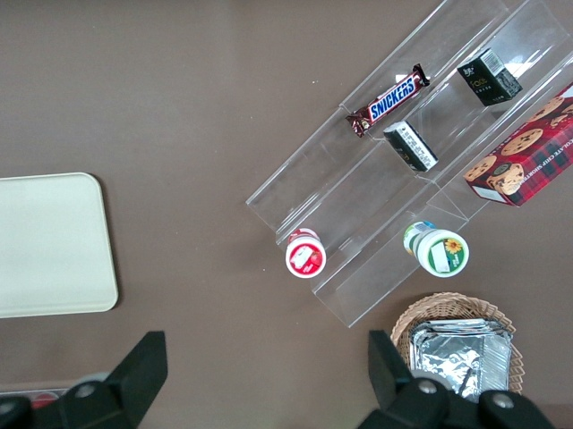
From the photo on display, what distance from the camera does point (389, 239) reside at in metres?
0.604

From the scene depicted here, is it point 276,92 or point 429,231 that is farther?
point 276,92

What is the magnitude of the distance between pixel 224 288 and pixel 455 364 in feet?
1.344

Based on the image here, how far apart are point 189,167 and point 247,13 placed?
264mm

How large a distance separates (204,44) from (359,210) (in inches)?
14.68

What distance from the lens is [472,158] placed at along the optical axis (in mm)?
518

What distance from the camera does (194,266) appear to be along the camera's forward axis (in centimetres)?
63.3

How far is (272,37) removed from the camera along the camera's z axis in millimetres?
570

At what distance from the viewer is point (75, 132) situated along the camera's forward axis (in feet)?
1.969

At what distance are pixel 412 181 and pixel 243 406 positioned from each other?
51.6 centimetres

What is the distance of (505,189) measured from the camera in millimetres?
381

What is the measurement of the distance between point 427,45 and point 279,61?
0.234m

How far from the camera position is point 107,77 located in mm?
585

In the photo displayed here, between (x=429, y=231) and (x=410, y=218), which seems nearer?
(x=429, y=231)

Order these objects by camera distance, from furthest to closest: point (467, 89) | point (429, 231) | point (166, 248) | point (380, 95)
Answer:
1. point (166, 248)
2. point (467, 89)
3. point (380, 95)
4. point (429, 231)

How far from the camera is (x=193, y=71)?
1.903ft

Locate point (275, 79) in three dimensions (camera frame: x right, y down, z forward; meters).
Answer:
(-0.027, -0.216, 0.579)

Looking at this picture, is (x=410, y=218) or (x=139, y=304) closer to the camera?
(x=410, y=218)

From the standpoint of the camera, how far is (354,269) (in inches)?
23.71

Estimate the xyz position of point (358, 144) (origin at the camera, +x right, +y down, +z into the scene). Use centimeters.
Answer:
(11.2, -11.4, 59.5)

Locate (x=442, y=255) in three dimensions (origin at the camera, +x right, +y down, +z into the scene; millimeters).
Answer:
(160, 46, 379)

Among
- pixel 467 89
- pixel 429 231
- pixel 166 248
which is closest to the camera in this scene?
pixel 429 231

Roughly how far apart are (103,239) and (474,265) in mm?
653
